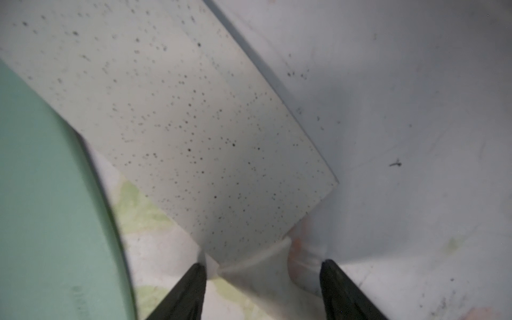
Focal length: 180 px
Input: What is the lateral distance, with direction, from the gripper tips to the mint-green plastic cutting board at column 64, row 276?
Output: left 101 millimetres
